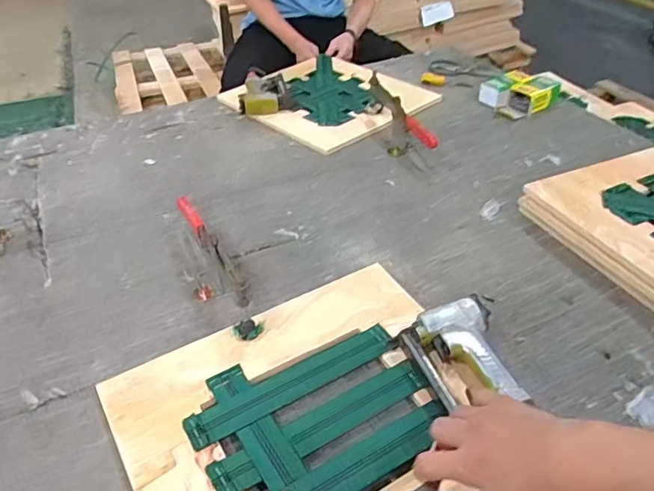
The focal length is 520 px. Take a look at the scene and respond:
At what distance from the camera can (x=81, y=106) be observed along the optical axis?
2542mm

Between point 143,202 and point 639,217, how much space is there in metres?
0.87

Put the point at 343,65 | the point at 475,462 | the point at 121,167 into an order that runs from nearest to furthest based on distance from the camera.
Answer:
the point at 475,462 < the point at 121,167 < the point at 343,65

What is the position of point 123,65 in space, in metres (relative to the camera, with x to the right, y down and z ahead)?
(-1.035, -0.916, 2.662)

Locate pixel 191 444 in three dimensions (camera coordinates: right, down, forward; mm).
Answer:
(-156, 229, 602)

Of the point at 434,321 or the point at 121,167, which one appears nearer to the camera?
the point at 434,321

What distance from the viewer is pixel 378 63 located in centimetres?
158.3

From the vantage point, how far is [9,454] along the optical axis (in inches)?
24.21

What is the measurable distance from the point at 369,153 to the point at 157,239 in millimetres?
499

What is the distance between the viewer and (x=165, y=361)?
27.51 inches

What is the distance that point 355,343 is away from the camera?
28.47 inches

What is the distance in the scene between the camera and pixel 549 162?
3.633 ft

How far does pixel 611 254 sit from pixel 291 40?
1.23 meters

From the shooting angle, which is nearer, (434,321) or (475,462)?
(475,462)

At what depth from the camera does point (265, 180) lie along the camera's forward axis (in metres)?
1.07

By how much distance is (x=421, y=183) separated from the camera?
105.0cm

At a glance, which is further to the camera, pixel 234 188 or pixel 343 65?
pixel 343 65

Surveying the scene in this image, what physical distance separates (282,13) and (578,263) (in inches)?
50.68

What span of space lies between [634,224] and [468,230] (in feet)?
0.83

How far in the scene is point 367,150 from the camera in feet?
3.84

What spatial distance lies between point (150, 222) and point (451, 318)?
1.896 ft

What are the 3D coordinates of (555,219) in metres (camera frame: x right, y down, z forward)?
(0.376, -0.043, 0.861)

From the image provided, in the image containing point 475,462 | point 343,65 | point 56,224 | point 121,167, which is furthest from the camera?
point 343,65
